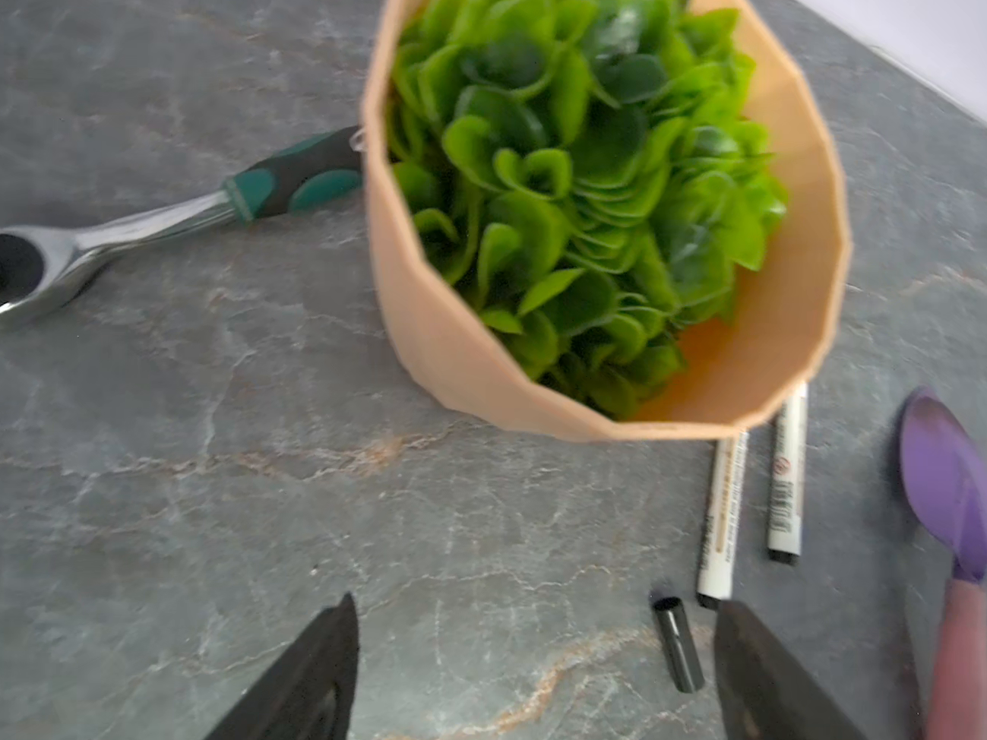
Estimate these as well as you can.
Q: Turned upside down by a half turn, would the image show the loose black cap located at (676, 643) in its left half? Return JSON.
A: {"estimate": "yes"}
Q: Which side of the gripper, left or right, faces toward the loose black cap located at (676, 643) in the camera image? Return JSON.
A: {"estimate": "right"}
